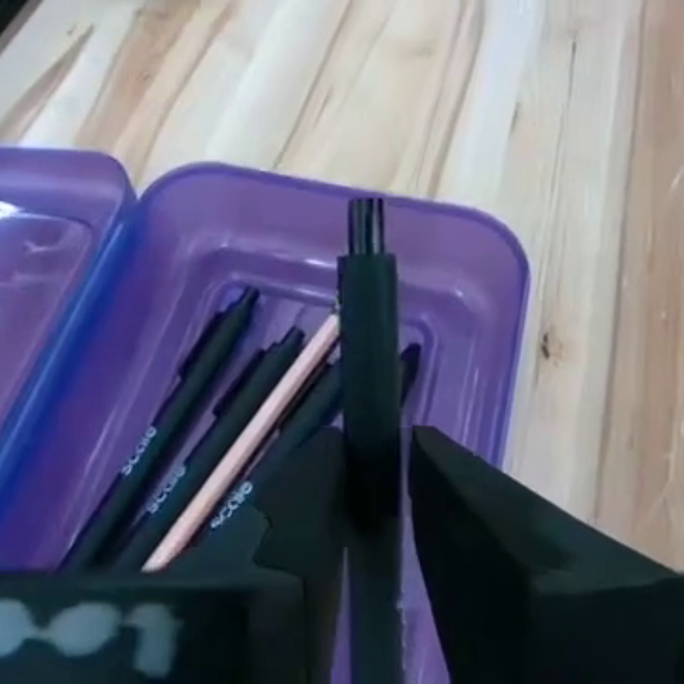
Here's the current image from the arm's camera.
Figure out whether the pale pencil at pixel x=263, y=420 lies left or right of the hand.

left

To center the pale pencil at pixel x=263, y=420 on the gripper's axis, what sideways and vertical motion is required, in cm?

left 3.1 cm, down 3.8 cm

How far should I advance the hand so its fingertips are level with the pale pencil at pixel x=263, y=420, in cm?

8.9 cm

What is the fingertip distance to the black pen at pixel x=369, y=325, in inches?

1.0 in

